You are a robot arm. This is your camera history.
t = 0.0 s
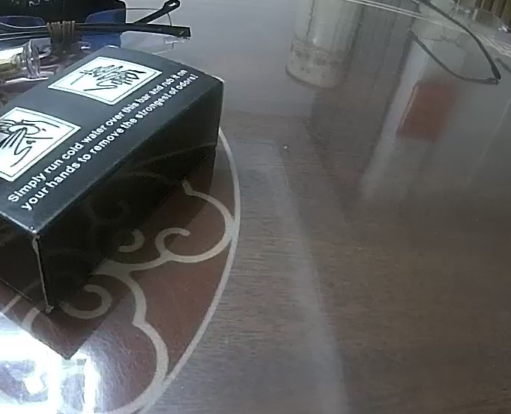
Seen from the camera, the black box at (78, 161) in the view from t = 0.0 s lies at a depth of 5.4 inches.
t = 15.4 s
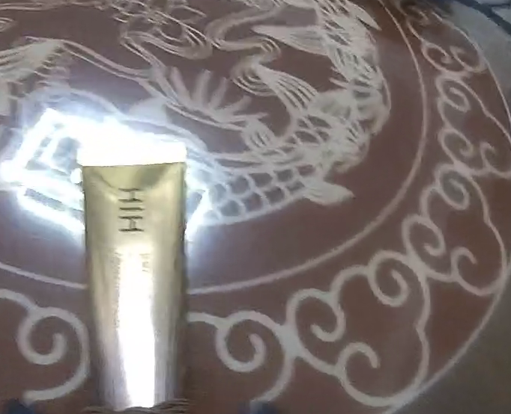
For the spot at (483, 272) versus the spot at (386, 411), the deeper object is the spot at (483, 272).
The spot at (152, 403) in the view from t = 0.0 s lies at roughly 4.8 inches from the camera.
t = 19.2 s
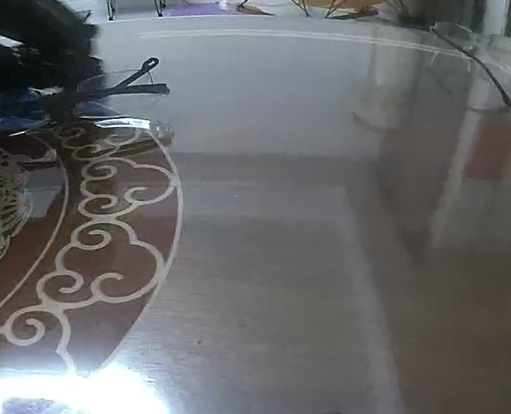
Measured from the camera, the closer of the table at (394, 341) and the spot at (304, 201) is the table at (394, 341).
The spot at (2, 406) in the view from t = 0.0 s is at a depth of 4.3 inches.
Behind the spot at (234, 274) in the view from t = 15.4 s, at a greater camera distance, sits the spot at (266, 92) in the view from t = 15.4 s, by 1.4 inches.
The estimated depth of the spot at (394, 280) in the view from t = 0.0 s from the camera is 6.9 inches.
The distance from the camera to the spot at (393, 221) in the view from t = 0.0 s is 7.9 inches.
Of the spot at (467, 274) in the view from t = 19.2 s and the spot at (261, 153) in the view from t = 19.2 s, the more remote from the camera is the spot at (261, 153) in the view from t = 19.2 s.
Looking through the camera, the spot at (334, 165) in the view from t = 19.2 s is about 10.0 inches away.
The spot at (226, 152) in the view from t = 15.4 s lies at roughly 6.6 inches from the camera.
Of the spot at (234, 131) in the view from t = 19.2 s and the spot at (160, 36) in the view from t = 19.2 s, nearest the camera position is the spot at (234, 131) in the view from t = 19.2 s.
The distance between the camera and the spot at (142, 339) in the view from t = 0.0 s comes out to 5.3 inches.
